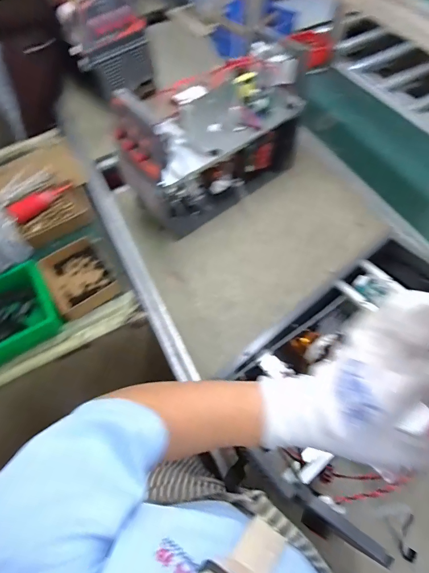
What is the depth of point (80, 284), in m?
0.78
